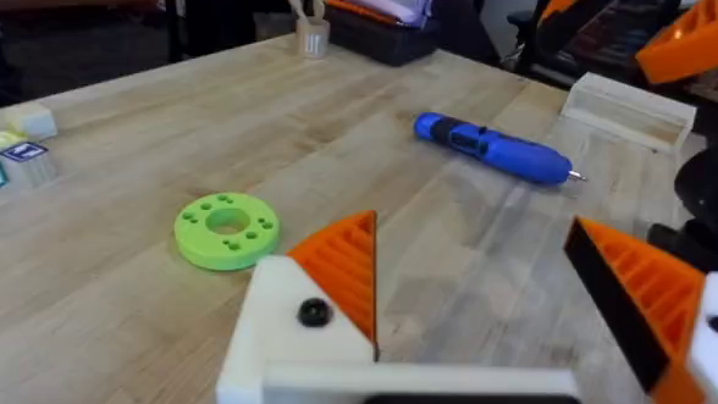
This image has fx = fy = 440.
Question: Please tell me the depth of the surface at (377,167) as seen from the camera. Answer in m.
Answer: Approx. 0.533 m

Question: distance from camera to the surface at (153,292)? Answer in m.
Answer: Approx. 0.342 m

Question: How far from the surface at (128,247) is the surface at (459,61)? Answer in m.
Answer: Approx. 0.738 m

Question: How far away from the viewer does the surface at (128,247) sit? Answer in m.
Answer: Approx. 0.377 m

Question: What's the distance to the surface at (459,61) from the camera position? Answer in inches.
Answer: Approx. 35.7 in

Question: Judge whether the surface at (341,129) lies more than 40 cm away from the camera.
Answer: Yes

